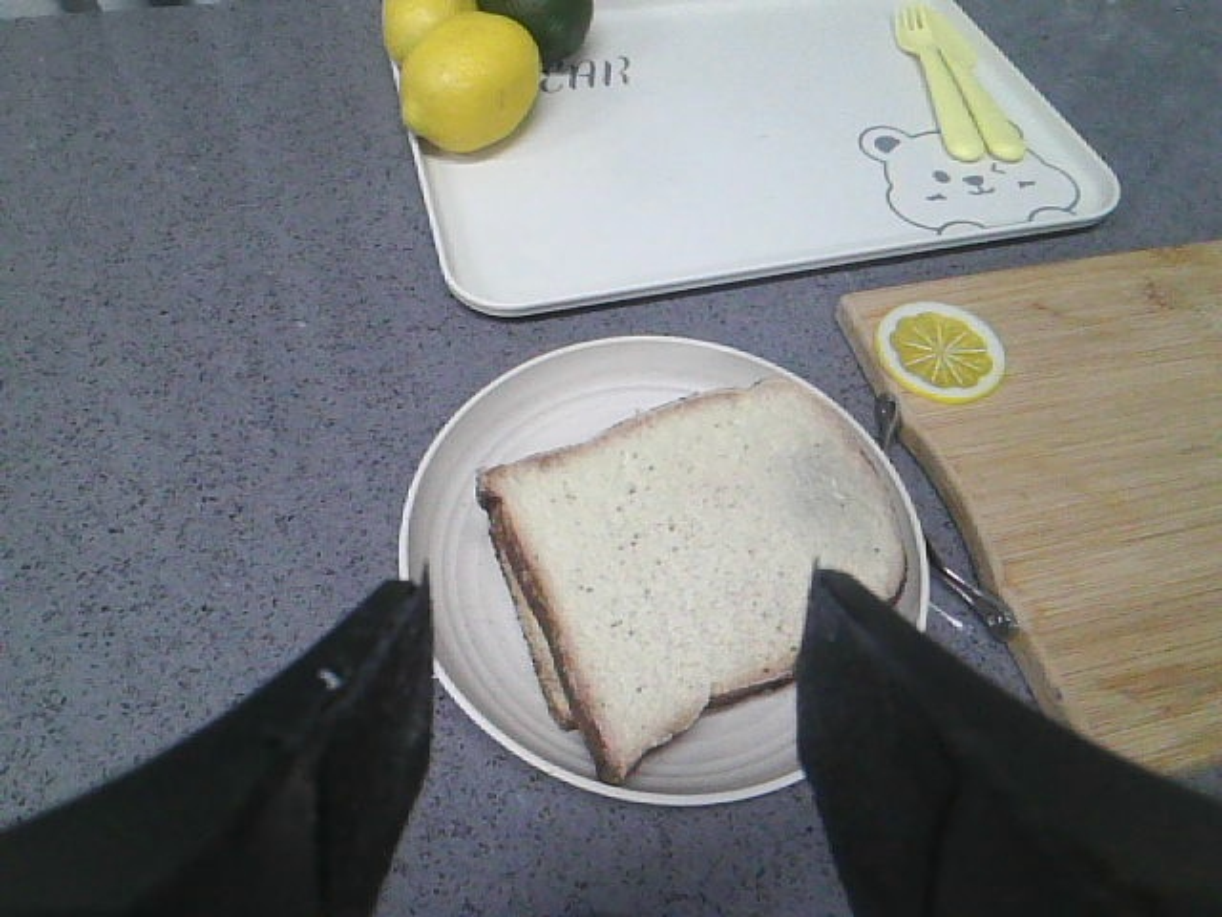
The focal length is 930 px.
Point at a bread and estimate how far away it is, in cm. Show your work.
Location: (659, 545)
Edges: (527, 634), (894, 504)
Size in pixels = √((894 - 527)² + (634 - 504)²) = 389 px
Real size ≈ 15.3 cm
Distance = focal length · real size / size in pixels = 930 · 15.3 / 389 = 36.6 cm
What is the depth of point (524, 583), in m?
0.342
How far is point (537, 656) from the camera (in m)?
0.334
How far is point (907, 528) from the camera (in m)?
0.364
